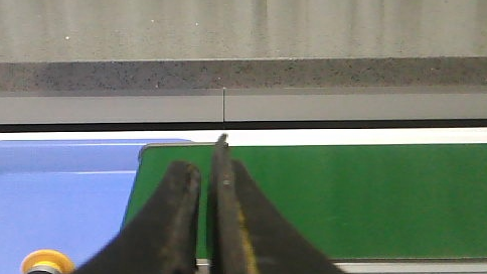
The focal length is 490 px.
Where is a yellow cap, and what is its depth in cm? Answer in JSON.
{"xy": [49, 257], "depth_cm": 35.7}
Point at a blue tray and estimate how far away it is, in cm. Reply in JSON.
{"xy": [9, 198], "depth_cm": 49.1}
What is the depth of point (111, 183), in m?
0.509
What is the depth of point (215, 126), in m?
0.636
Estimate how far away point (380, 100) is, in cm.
61.2
